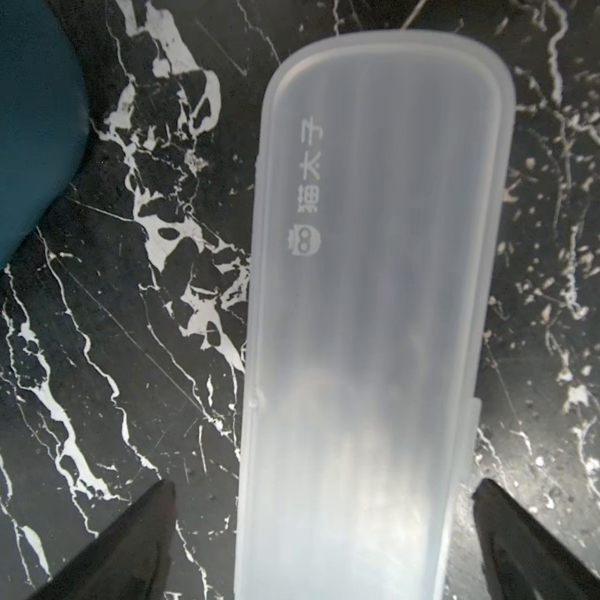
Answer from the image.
Prompt: What horizontal-and-vertical displacement aligns the gripper with the small printed logo? Tell me briefly.
Response: Roughly 0.3 inches left and 2.1 inches up.

Prompt: If the gripper moves 5 inches in the direction it points, is it still short of the small printed logo, or not?
Response: no

